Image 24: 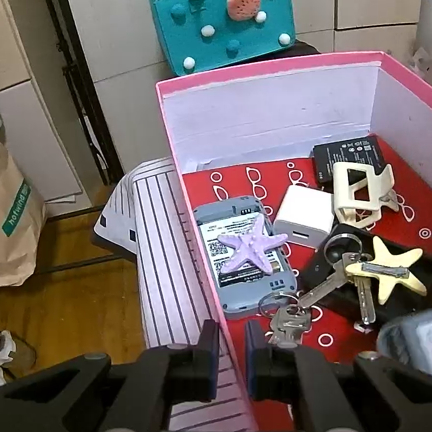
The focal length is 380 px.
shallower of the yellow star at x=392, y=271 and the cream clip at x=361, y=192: The yellow star
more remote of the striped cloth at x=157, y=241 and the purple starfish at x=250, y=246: The striped cloth
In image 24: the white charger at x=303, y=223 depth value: 28.0 cm
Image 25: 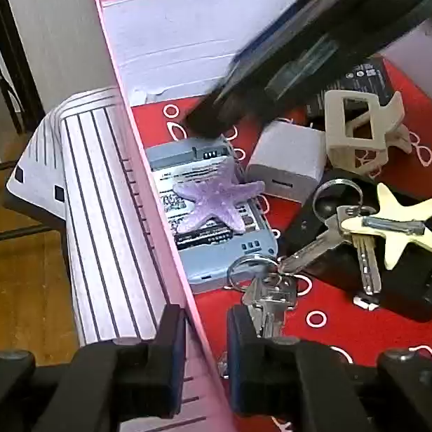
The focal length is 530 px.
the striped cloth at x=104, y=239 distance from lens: 31.0 cm
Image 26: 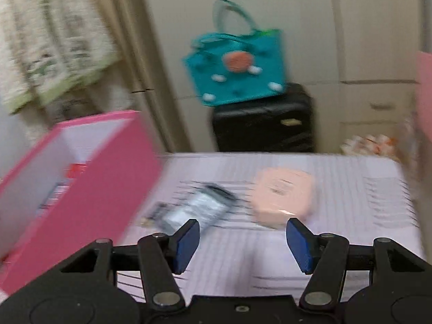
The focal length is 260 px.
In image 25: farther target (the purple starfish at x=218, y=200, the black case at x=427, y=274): The purple starfish
